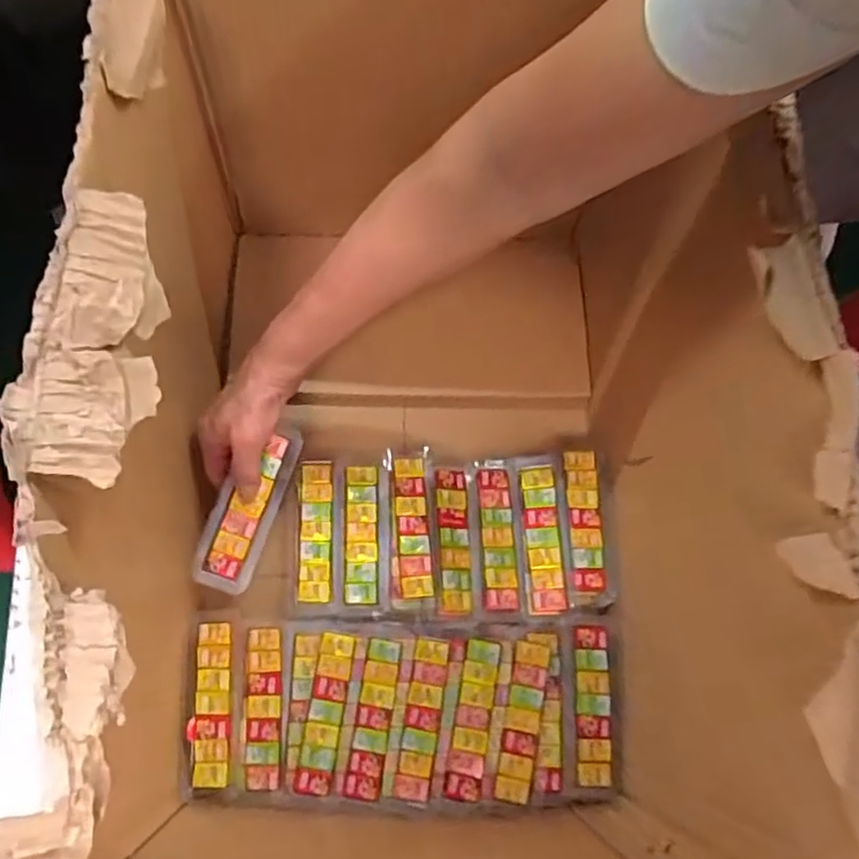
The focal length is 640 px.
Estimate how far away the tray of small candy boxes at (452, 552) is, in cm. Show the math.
Edges: (452, 467), (456, 619)
Real size ≈ 12.8 cm
Size in pixels = sqrt((456 - 452)^2 + (619 - 467)^2) = 152 px
Distance = focal length * real size / size in pixels = 640 * 12.8 / 152 = 53.9 cm
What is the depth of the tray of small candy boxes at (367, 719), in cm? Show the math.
Edges: (384, 638), (360, 801)
Real size ≈ 13.0 cm
Size in pixels = sqrt((384 - 360)^2 + (801 - 638)^2) = 165 px
Distance = focal length * real size / size in pixels = 640 * 13.0 / 165 = 50.4 cm
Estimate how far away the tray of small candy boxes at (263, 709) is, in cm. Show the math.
Edges: (265, 627), (263, 792)
Real size ≈ 13.1 cm
Size in pixels = sqrt((265 - 263)^2 + (792 - 627)^2) = 165 px
Distance = focal length * real size / size in pixels = 640 * 13.1 / 165 = 50.8 cm
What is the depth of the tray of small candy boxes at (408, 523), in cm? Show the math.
Edges: (410, 453), (412, 614)
Real size ≈ 13.7 cm
Size in pixels = sqrt((412 - 410)^2 + (614 - 453)^2) = 161 px
Distance = focal length * real size / size in pixels = 640 * 13.7 / 161 = 54.5 cm
